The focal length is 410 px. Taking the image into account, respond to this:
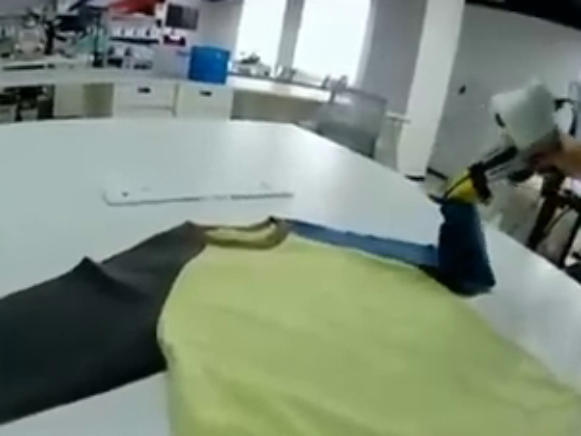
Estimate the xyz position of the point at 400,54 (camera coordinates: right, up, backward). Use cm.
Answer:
(127.8, 184.8, -423.6)

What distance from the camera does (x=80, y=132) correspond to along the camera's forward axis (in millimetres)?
823

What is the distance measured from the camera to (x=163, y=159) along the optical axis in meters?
0.718

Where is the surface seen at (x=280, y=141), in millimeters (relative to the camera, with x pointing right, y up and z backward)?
(-21, 199, -1053)

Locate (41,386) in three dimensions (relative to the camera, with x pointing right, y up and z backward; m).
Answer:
(-0.157, -0.105, -0.208)

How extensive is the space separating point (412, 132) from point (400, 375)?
4.480m

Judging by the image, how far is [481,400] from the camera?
0.300m

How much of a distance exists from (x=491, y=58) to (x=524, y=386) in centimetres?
536.3

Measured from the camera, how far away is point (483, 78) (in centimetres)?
467.5

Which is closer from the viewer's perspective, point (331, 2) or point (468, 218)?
point (468, 218)

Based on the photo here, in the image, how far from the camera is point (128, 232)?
1.414ft

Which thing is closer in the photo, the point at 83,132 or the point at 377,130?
the point at 83,132

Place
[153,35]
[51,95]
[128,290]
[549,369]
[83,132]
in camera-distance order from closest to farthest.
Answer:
[128,290] < [549,369] < [83,132] < [51,95] < [153,35]

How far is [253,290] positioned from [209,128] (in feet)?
2.465

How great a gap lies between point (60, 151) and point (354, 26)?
569.5cm

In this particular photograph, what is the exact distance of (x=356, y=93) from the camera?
301.1 centimetres

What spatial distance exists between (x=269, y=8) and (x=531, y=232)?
6935mm

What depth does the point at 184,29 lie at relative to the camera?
495.2 centimetres

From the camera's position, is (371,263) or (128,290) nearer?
(128,290)

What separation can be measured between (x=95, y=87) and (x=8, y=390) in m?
2.678

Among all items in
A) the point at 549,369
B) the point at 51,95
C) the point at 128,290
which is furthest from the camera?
the point at 51,95

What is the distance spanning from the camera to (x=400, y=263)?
50.6 cm

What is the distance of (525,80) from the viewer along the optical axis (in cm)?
423.7
